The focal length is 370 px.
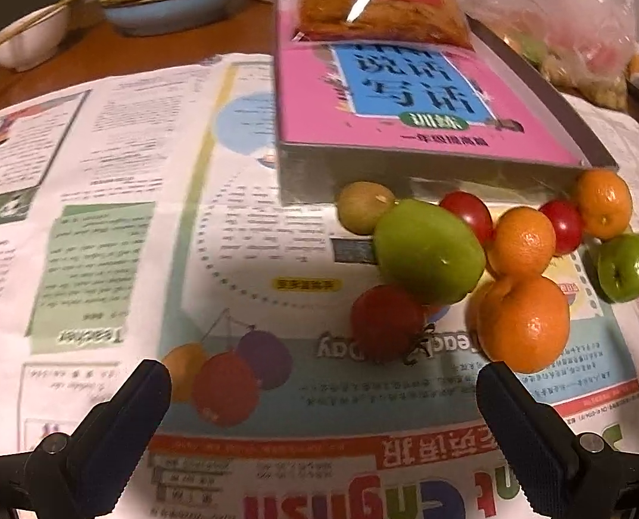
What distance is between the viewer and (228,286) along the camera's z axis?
0.520 feet

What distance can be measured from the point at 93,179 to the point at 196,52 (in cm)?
18.2

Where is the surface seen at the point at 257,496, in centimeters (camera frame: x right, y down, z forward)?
(-2.2, 8.4, 11.0)

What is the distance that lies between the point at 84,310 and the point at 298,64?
0.764 feet

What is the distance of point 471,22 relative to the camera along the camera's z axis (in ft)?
1.074

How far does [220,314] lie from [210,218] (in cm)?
5.4

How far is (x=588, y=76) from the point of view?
0.307 meters

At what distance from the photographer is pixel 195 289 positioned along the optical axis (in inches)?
6.15

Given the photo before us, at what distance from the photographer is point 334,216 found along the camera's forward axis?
0.187 metres

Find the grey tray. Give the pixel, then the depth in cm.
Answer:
[395, 183], 18.1 cm

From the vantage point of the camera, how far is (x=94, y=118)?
22.9 cm

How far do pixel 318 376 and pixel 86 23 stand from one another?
1.877 ft

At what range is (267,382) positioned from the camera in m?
0.136

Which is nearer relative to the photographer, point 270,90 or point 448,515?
point 448,515

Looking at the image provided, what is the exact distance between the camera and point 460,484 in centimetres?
11.5

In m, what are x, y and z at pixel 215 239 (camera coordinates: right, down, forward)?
(-0.050, -0.010, 0.172)

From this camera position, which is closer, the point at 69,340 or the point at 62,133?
the point at 69,340

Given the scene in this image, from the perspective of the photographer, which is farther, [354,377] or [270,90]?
[270,90]
